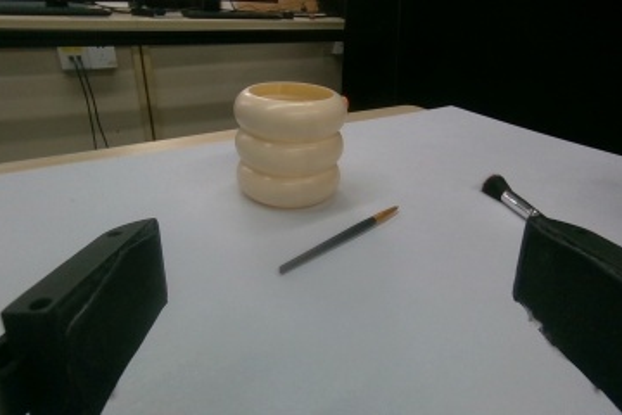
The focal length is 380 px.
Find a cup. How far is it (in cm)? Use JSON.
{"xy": [291, 144], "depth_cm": 31.9}
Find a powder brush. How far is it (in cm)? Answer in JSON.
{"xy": [507, 197], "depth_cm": 37.5}
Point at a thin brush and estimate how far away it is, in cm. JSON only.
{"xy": [337, 239], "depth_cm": 30.7}
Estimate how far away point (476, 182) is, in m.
0.425
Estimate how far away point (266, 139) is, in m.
0.319
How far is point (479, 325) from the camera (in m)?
0.235
